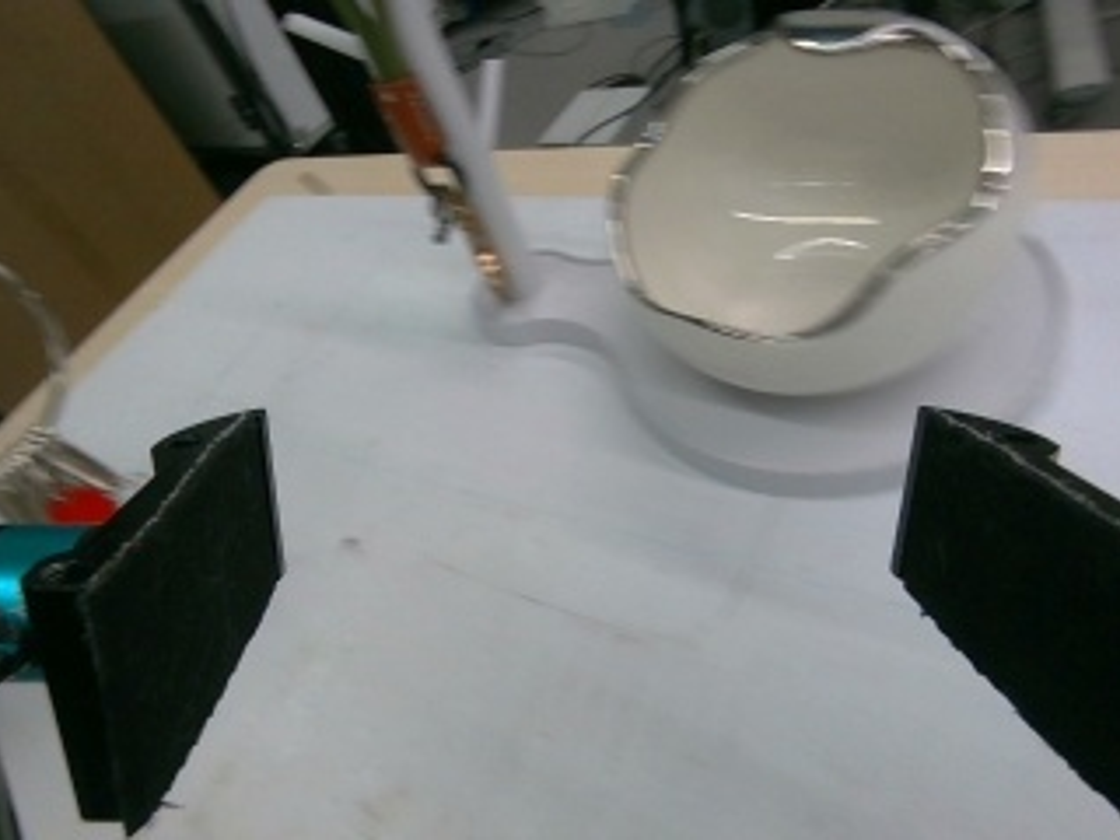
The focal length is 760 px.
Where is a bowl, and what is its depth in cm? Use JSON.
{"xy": [820, 197], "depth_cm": 30.3}
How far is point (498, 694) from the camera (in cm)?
26.5
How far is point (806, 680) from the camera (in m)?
0.23
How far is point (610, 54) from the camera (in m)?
2.05
